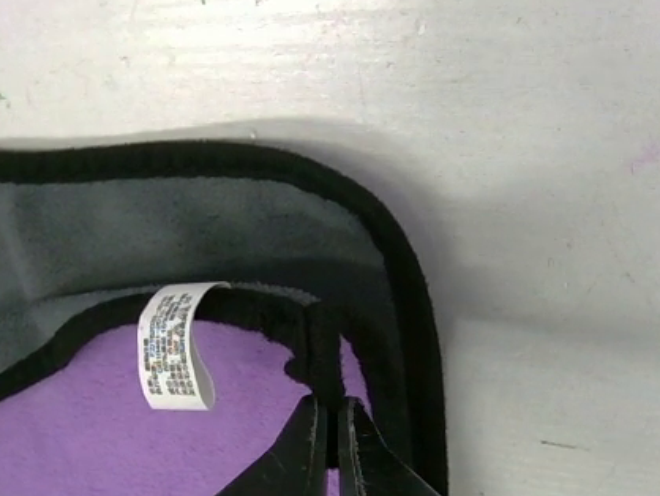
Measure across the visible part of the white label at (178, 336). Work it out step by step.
Real span ≈ 3.3 cm
Endpoints: (171, 408), (184, 284)
Apparent span = √((184 - 171)² + (408 - 284)²) = 125 px
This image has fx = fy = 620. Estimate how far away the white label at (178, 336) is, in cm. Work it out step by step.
Depth = focal length · real span / apparent span = 620 · 3.3 / 125 = 16.4 cm
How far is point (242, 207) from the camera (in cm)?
18.5
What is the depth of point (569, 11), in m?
0.134
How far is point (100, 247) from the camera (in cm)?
21.4
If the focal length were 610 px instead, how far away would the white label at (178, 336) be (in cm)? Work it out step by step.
Depth = focal length · real span / apparent span = 610 · 3.3 / 125 = 16.1 cm
